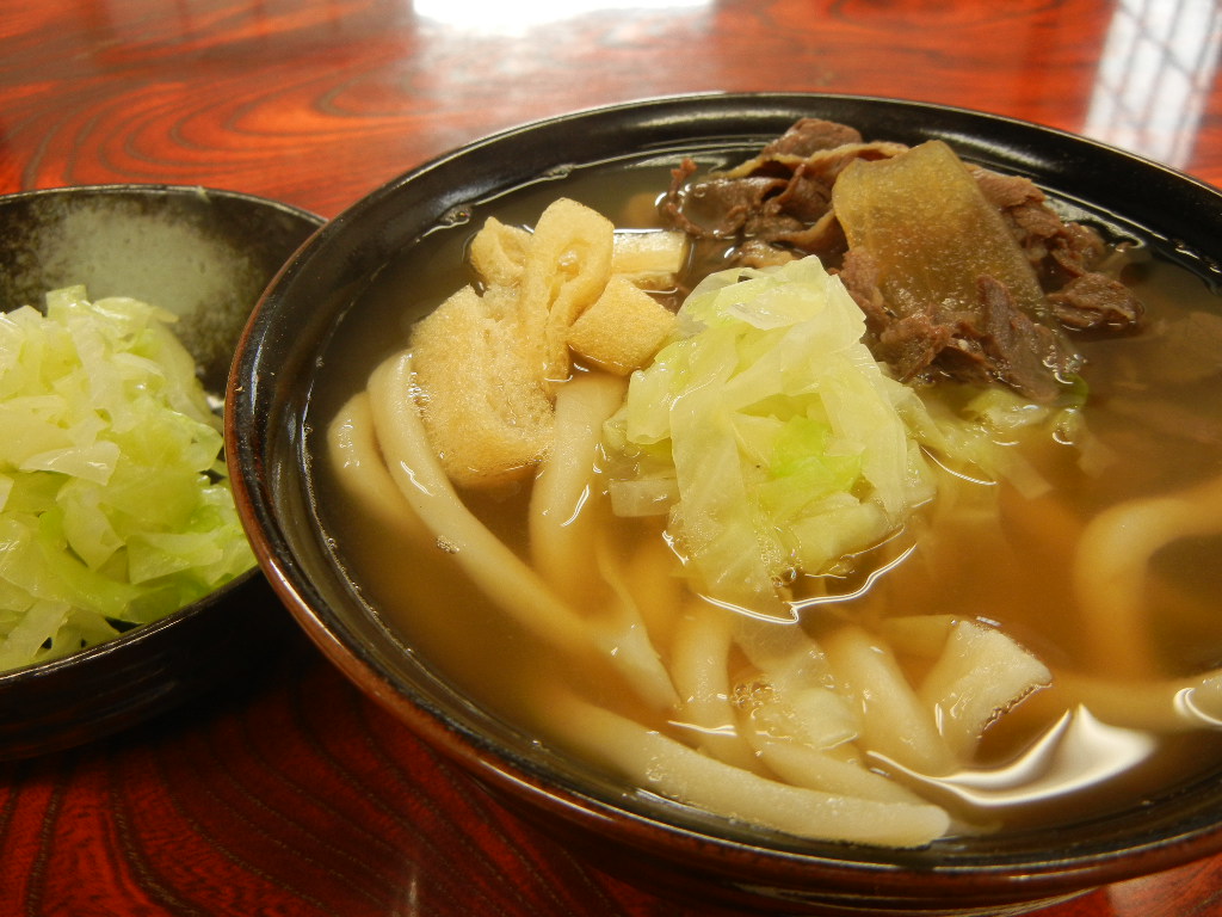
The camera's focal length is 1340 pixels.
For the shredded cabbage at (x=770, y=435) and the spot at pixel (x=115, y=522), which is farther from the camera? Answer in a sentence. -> When the shredded cabbage at (x=770, y=435) and the spot at pixel (x=115, y=522) are compared by camera distance, the farther is the spot at pixel (x=115, y=522).
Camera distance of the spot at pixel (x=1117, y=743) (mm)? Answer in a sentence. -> From the viewpoint of this photo, the spot at pixel (x=1117, y=743) is 190 mm away.
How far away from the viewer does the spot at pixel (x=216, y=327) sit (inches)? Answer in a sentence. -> The estimated depth of the spot at pixel (x=216, y=327) from the camera is 12.5 in.
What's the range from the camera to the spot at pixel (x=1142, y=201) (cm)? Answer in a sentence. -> From the lens, the spot at pixel (x=1142, y=201) is about 27.3 cm away.
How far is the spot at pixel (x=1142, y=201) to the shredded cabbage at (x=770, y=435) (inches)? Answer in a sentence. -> The actual distance between the spot at pixel (x=1142, y=201) and the shredded cabbage at (x=770, y=435) is close to 4.4 in.
